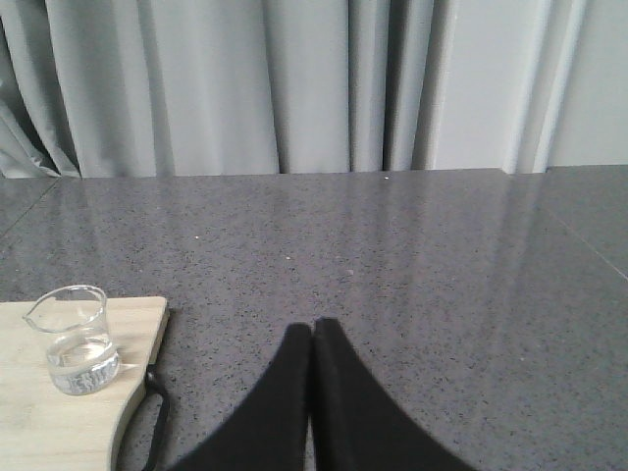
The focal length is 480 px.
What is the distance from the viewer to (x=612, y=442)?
1.062 feet

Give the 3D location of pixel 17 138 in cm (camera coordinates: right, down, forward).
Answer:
(-41.5, -11.9, 66.9)

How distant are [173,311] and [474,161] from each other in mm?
538

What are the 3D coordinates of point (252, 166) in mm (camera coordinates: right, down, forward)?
(-100, -90, 731)

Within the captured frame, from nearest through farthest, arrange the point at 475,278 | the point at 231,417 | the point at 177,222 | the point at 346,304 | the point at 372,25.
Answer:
the point at 231,417, the point at 346,304, the point at 475,278, the point at 177,222, the point at 372,25

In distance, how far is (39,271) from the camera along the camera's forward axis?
0.50 meters

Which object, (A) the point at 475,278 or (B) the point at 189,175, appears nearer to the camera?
(A) the point at 475,278

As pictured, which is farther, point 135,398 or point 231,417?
point 135,398

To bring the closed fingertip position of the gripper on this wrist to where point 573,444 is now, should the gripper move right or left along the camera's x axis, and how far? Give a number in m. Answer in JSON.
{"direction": "right", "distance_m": 0.169}

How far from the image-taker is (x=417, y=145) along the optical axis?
0.78 meters

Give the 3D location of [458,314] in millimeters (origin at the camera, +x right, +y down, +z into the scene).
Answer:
(129, 82, 441)

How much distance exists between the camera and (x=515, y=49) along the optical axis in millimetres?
693

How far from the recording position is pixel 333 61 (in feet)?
2.19

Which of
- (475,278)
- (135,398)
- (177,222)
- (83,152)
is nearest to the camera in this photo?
(135,398)

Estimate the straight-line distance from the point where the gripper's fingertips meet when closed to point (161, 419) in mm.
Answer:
247

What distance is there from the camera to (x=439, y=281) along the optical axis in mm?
490

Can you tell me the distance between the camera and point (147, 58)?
0.68m

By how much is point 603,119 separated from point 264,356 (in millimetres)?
674

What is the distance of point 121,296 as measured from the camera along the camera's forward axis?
0.46 m

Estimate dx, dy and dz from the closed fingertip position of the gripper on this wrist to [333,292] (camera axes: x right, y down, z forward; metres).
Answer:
(0.014, 0.034, 0.351)

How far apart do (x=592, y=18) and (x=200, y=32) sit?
54.4cm

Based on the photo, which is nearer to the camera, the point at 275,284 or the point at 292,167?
the point at 275,284

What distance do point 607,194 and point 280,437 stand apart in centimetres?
74.8

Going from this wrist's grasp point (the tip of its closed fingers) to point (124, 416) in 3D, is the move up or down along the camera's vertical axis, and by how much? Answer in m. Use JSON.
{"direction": "down", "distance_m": 0.095}

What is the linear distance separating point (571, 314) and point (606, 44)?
0.47 metres

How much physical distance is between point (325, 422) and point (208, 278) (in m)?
0.42

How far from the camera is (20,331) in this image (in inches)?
15.30
